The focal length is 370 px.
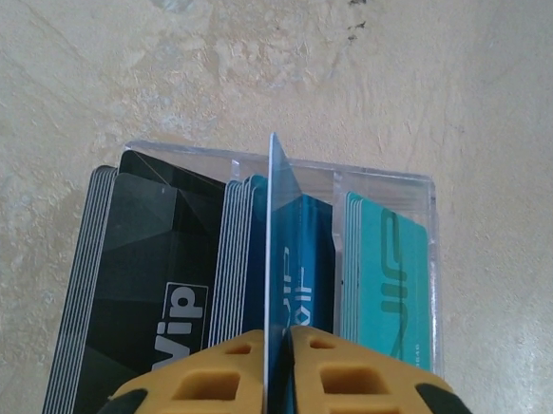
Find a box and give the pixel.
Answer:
(392,183)

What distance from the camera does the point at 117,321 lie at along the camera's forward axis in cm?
9.4

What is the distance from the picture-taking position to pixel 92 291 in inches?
3.61

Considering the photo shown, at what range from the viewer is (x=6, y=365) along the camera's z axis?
15.8cm

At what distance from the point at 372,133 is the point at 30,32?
0.638 ft

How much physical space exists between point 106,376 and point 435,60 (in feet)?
0.65

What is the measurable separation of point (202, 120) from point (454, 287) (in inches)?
5.53

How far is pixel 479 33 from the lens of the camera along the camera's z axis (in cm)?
19.2

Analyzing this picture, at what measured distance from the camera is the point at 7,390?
0.16 metres

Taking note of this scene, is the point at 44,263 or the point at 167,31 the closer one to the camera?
the point at 44,263

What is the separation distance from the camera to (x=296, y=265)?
0.364ft

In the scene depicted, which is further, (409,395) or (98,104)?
(98,104)

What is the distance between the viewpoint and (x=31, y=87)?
0.19 m

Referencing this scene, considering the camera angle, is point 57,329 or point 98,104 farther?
point 98,104

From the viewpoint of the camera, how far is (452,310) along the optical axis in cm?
15.8

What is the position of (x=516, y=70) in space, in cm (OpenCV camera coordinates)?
(12.1, -6.9, 18.6)

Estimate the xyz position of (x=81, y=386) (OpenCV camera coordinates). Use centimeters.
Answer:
(-4.6, 4.3, 8.6)

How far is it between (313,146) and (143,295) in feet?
0.36
